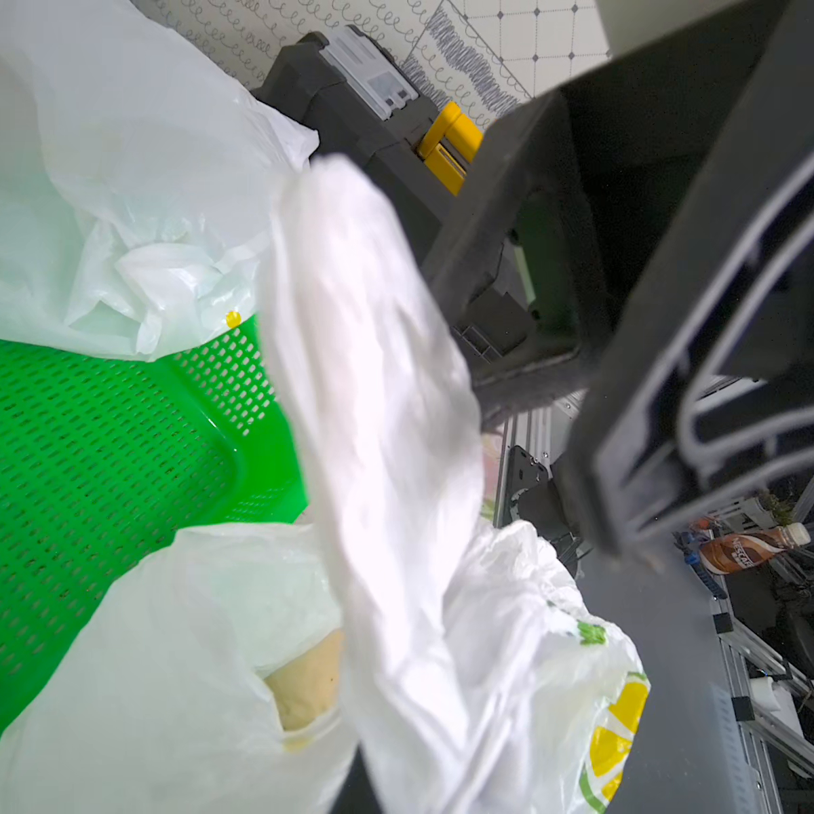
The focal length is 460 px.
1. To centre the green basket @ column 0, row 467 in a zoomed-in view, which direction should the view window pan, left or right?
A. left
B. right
A
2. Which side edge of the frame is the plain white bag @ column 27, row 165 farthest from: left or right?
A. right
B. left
A
